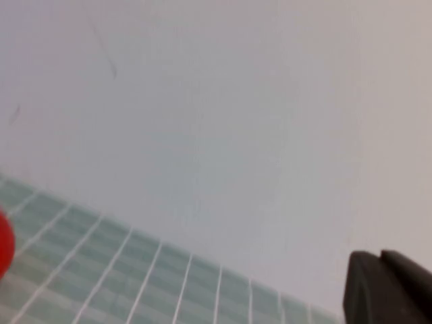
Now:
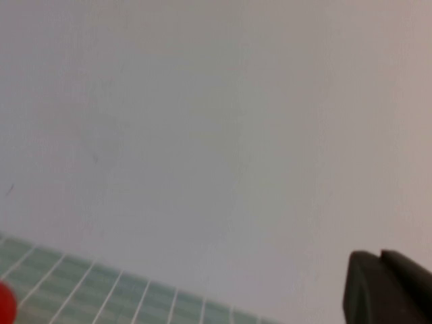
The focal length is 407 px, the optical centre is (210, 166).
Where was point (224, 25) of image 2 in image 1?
out of view
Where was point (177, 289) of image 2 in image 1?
[191, 254]
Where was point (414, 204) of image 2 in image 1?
out of view
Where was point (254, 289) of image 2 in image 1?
[276, 259]
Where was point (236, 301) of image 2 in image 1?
[256, 273]
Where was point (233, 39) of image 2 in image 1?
out of view
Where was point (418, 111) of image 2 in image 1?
out of view
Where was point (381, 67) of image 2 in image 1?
out of view
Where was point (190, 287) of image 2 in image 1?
[205, 254]
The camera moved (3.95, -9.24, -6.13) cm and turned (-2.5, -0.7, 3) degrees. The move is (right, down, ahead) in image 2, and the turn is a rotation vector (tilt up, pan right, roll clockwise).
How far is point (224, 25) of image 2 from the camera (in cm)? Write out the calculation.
Same point in image 1: out of view, so can't triangulate
Estimated depth ≈ 51.7 cm
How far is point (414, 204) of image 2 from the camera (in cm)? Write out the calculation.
Same point in image 1: out of view, so can't triangulate
Estimated depth ≈ 58.9 cm
